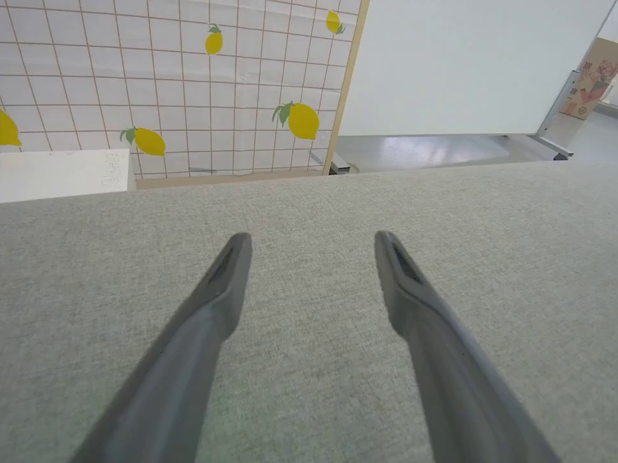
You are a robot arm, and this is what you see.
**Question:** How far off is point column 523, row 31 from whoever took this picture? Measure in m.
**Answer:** 1.037

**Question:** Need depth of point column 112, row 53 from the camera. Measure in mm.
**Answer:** 509

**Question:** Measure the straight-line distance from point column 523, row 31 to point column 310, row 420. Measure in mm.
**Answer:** 1396

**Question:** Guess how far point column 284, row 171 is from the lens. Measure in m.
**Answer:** 0.801

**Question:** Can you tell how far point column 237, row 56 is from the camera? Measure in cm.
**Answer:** 59.0

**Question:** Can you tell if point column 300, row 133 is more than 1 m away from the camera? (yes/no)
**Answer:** No

